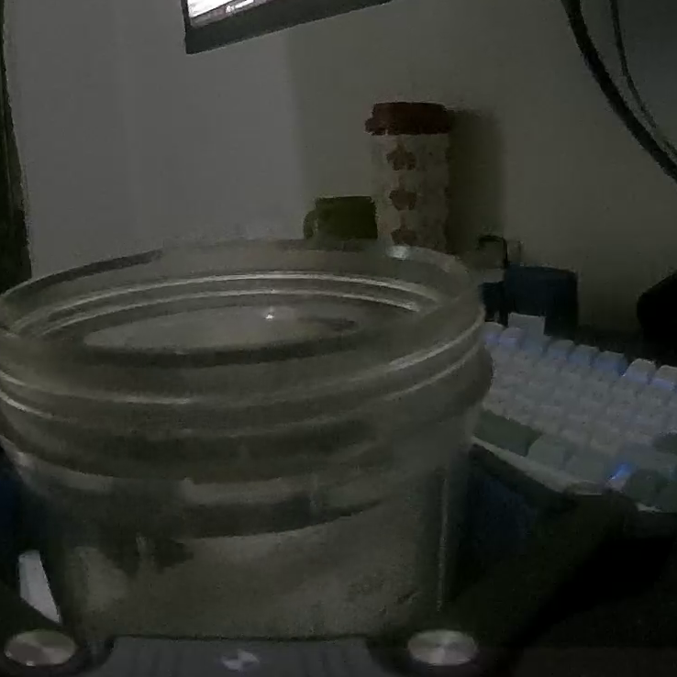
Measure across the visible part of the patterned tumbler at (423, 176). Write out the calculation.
True size: about 7.7 cm
Endpoints: (374, 175), (450, 177)
Size in the image = sqrt((450 - 374)^2 + (177 - 175)^2) = 76 px
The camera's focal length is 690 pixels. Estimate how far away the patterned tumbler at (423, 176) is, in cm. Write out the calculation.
Depth = focal length * true size / size in the image = 690 * 7.7 / 76 = 69.9 cm
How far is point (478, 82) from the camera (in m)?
0.63
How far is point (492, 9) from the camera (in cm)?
59.5
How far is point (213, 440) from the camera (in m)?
0.08
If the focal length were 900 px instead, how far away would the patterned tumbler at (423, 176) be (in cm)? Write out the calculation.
Depth = focal length * true size / size in the image = 900 * 7.7 / 76 = 91.2 cm
